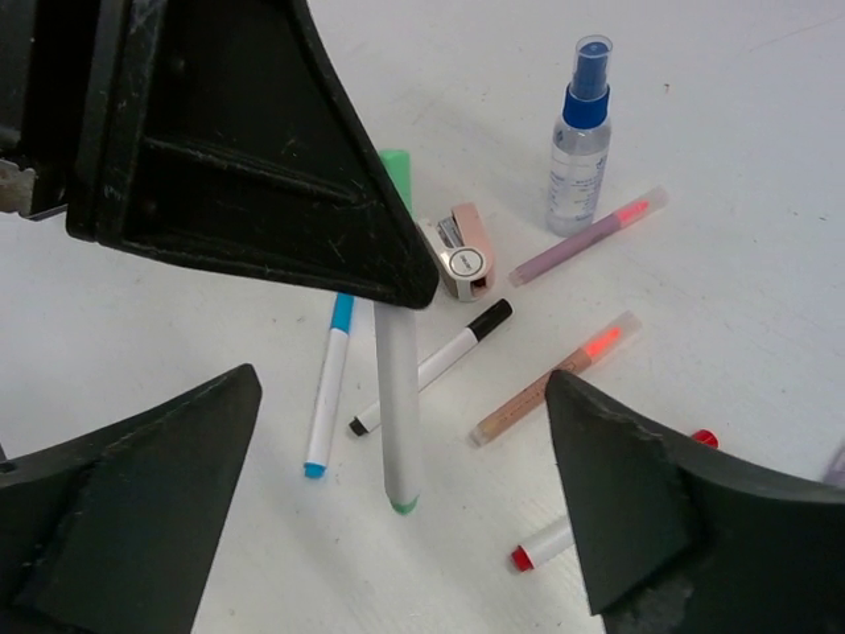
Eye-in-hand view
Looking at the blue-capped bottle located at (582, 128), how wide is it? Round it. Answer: About 1 in
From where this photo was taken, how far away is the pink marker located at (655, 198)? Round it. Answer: About 13 in
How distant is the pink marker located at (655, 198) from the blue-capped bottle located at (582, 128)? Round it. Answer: About 4 in
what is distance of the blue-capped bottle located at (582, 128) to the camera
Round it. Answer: About 11 in
